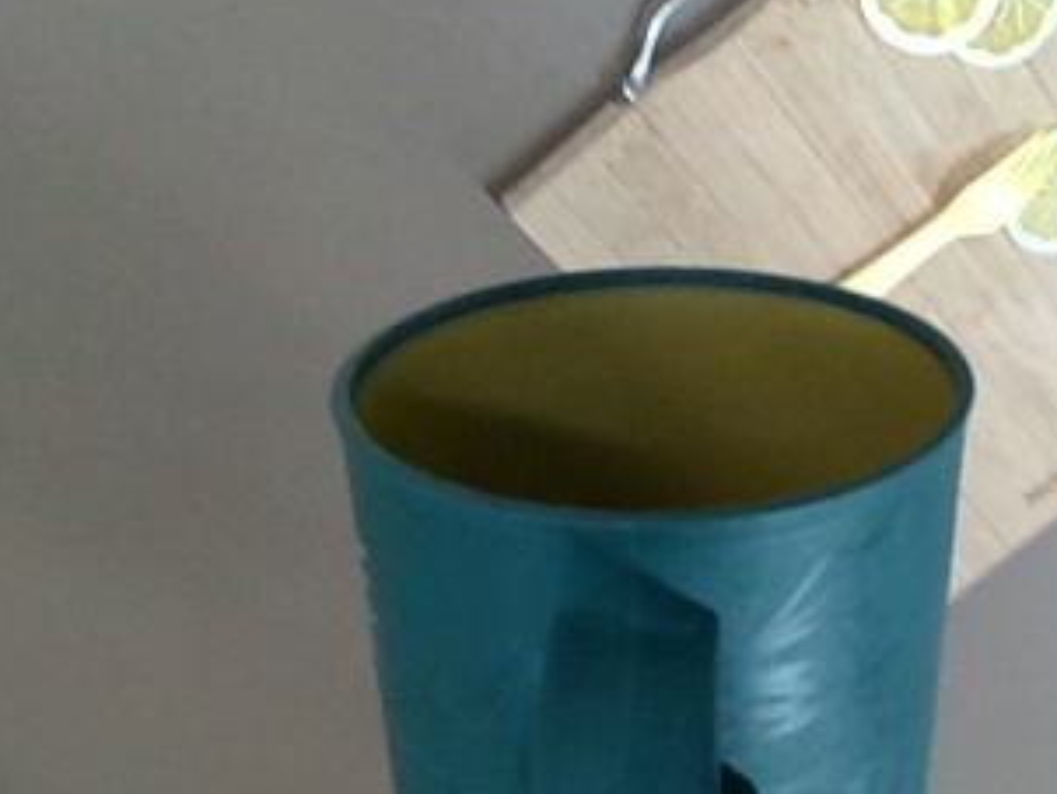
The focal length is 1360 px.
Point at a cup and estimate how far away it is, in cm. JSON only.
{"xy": [617, 592], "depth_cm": 14.1}
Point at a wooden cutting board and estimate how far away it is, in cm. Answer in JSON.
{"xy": [789, 145], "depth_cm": 54.9}
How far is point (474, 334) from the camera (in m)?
0.19
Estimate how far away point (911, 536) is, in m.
0.15
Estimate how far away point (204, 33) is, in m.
0.48
